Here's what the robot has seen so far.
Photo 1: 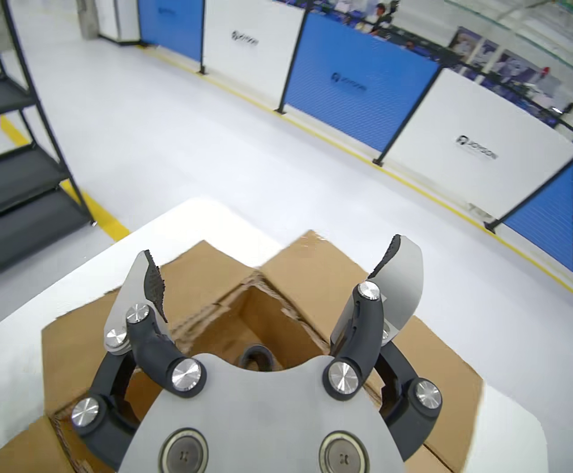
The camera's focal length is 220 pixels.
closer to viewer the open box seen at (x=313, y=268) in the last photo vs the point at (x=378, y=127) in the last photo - the open box seen at (x=313, y=268) in the last photo
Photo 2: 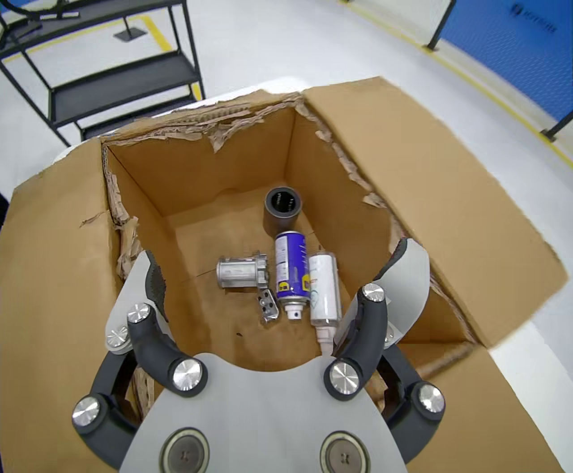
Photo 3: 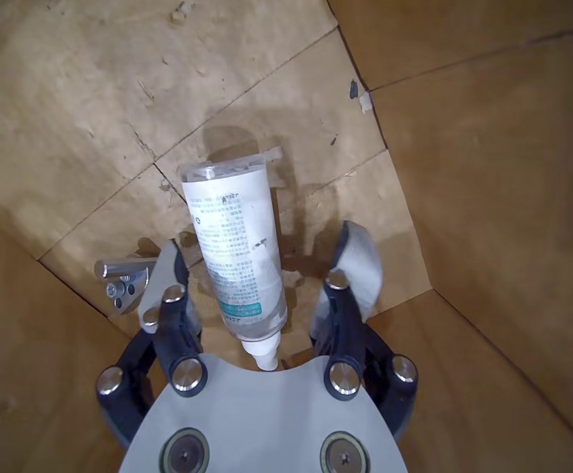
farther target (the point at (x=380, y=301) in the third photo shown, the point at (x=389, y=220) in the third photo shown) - the point at (x=380, y=301) in the third photo shown
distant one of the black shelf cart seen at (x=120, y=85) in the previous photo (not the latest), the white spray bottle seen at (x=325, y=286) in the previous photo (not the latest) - the black shelf cart
